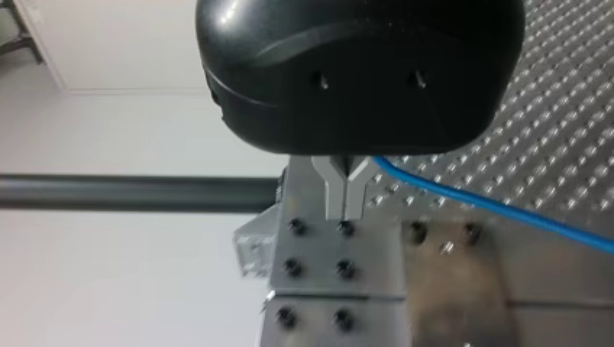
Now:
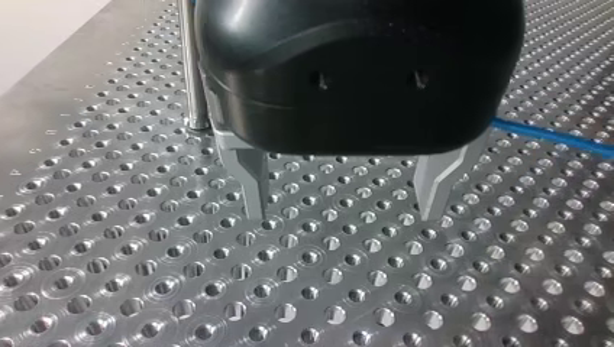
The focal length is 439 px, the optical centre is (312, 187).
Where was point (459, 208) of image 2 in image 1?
out of view
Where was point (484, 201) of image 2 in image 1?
out of view
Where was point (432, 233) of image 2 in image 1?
out of view
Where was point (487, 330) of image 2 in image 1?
out of view
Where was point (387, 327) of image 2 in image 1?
out of view
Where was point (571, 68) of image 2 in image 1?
out of view
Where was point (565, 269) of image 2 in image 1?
out of view
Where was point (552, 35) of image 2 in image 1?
out of view
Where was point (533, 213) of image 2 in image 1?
out of view
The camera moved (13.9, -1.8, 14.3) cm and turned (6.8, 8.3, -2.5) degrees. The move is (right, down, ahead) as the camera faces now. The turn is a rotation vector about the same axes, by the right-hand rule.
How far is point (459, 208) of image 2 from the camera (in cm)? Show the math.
In image 1: out of view, so can't triangulate
Depth: about 24.0 cm
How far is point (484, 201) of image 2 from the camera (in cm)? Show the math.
In image 1: out of view, so can't triangulate
Depth: about 24.4 cm
